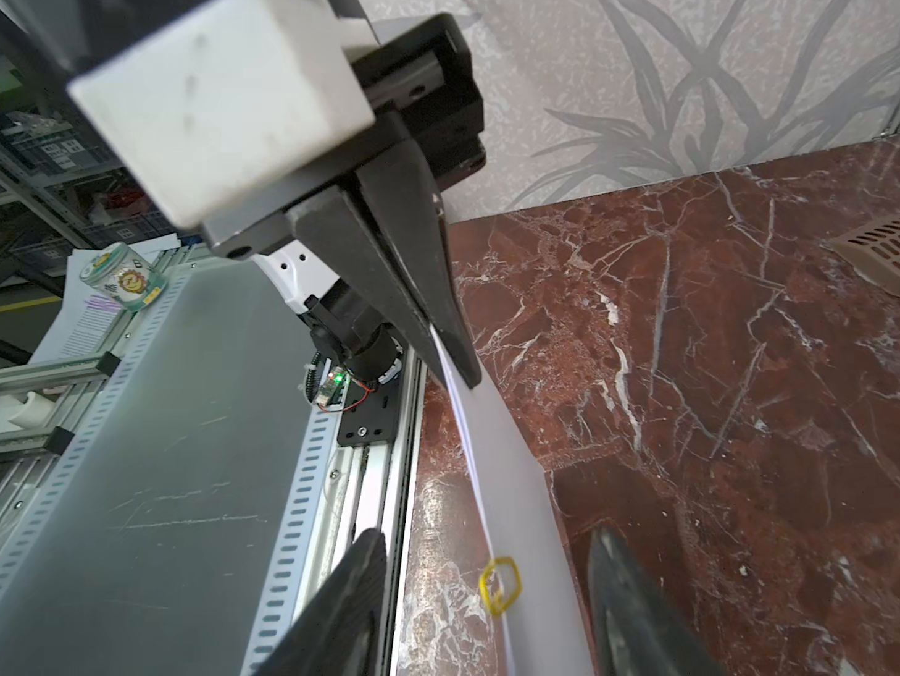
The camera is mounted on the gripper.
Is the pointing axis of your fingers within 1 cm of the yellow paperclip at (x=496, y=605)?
No.

